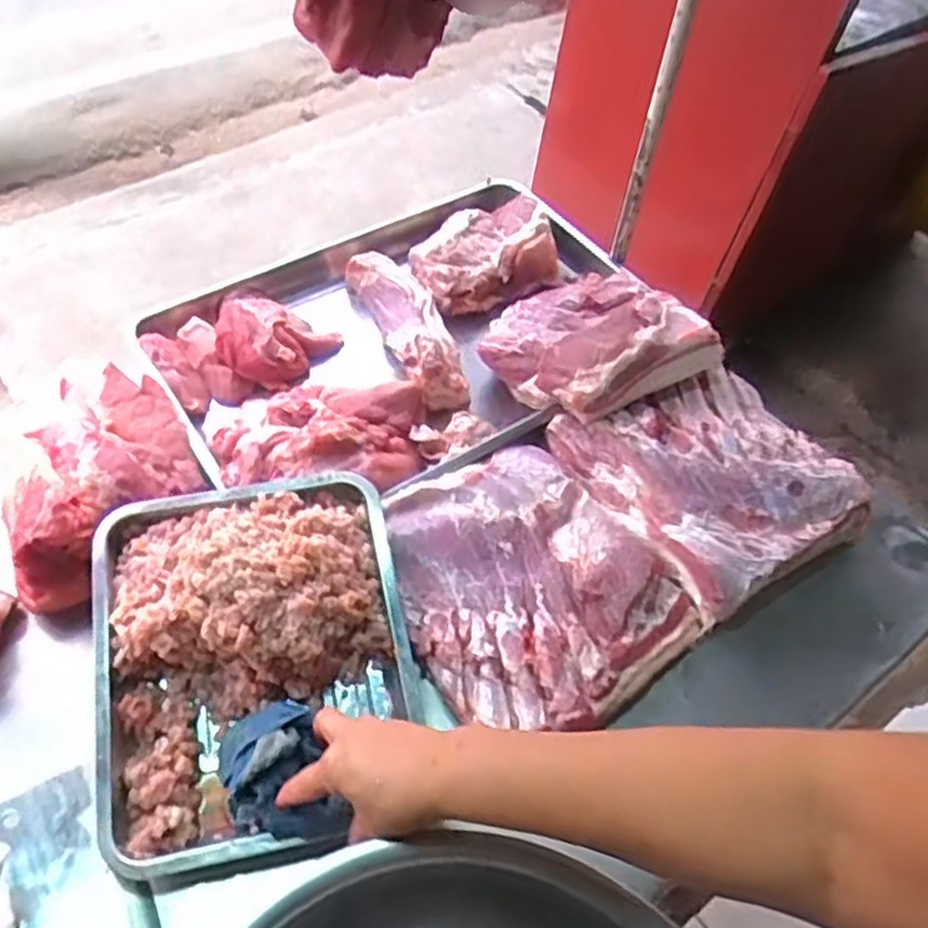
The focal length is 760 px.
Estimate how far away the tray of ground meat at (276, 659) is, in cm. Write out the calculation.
Edges: (268, 481), (268, 865)
Actual size ~ 32.2 cm
Apparent size = 865 - 481 = 384 px
Distance from the camera = focal length * actual size / apparent size = 760 * 32.2 / 384 = 63.7 cm
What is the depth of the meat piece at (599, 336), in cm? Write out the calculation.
Edges: (510, 392), (695, 311)
Actual size ~ 22.9 cm
Apparent size = sqrt((695 - 510)**2 + (392 - 311)**2) = 202 px
Distance from the camera = focal length * actual size / apparent size = 760 * 22.9 / 202 = 86.2 cm
